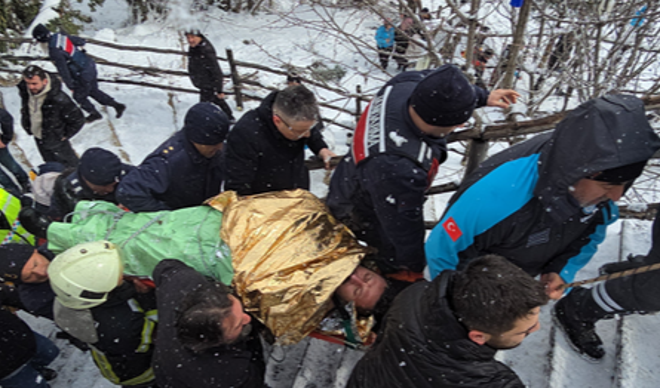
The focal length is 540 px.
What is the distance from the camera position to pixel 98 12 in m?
14.9

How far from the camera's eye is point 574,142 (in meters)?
1.99

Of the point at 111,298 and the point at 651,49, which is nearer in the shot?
the point at 111,298

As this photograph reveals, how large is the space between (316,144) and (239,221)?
1165 millimetres

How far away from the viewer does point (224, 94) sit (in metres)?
7.94

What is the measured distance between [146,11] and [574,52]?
12.2 m

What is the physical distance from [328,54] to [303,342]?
10.5m

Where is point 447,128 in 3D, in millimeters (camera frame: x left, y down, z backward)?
(-572, -313, -2613)

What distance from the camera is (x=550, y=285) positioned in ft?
8.32

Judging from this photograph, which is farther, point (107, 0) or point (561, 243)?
point (107, 0)

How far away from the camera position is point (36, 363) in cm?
355

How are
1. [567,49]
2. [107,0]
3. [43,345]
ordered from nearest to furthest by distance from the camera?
[43,345], [567,49], [107,0]

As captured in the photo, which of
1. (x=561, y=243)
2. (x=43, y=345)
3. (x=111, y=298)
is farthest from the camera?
(x=43, y=345)

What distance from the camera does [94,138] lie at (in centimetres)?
744

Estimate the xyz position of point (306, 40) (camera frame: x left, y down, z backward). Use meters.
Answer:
(0.58, -3.81, -13.78)

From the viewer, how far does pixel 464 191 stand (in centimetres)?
245

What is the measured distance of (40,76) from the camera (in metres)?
5.40

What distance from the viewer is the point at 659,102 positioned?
8.11 ft

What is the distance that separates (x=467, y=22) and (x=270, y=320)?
394 centimetres

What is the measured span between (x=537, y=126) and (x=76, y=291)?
246cm

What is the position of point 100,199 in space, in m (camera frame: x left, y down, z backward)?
(1.64, 0.05, -3.90)

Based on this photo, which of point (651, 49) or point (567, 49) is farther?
point (567, 49)

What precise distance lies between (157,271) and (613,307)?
90.9 inches
